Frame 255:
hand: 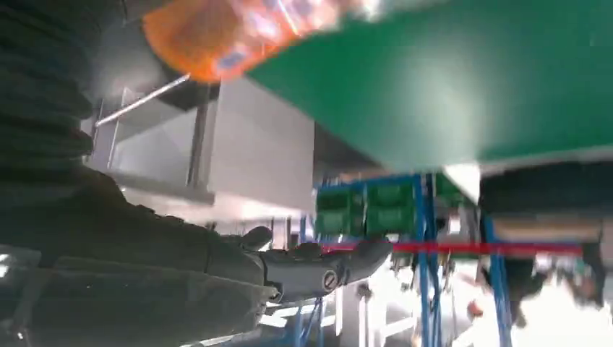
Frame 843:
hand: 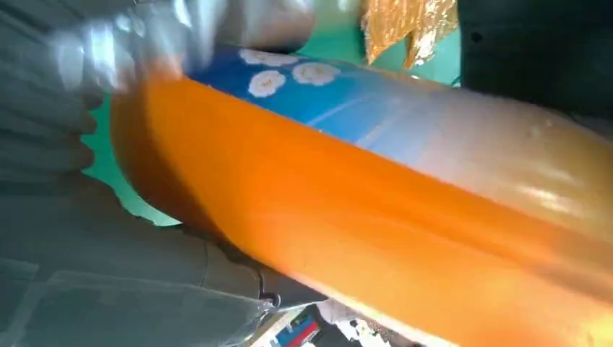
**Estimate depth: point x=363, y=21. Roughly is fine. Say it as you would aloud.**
forty-four centimetres

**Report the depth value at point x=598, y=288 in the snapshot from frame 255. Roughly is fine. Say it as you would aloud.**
three hundred thirty-five centimetres

